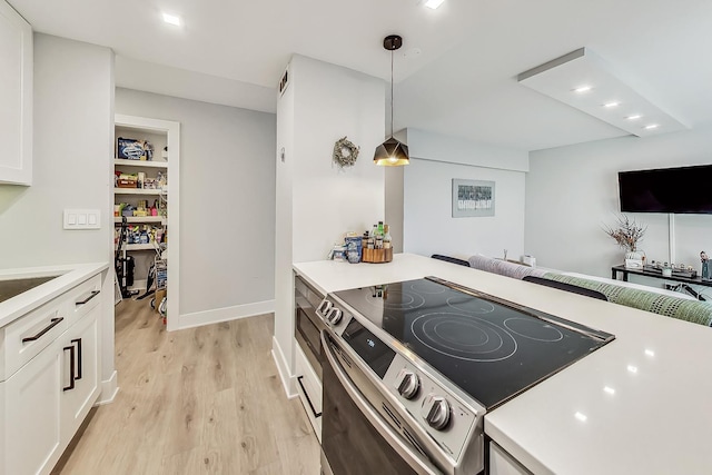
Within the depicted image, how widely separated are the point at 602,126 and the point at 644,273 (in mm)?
2107

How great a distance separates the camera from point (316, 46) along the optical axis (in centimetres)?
176

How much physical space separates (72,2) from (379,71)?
69.5 inches

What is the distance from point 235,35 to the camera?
5.47 ft

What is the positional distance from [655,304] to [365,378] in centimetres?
175

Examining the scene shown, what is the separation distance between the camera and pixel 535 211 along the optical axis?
5359 millimetres

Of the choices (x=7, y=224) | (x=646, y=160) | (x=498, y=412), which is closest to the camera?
(x=498, y=412)

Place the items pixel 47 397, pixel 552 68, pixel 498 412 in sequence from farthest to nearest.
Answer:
1. pixel 552 68
2. pixel 47 397
3. pixel 498 412

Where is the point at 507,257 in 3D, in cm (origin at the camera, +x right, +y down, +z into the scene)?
(291, 38, 525)

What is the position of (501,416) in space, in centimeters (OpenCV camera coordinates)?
(27, 33, 51)

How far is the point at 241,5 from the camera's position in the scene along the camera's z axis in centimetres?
144

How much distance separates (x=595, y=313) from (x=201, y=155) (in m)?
3.36

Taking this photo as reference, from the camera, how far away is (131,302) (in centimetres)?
359

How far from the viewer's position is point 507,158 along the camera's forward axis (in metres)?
5.04

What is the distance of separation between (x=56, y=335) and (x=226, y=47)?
185 centimetres

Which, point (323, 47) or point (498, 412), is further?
point (323, 47)

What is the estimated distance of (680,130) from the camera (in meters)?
3.75

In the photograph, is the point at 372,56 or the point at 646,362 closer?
the point at 646,362

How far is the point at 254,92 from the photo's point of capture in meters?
2.66

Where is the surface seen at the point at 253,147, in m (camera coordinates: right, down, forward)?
(-1.18, -1.03, 3.14)

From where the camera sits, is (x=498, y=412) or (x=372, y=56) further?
(x=372, y=56)

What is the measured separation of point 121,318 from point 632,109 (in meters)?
5.98

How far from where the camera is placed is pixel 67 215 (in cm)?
168
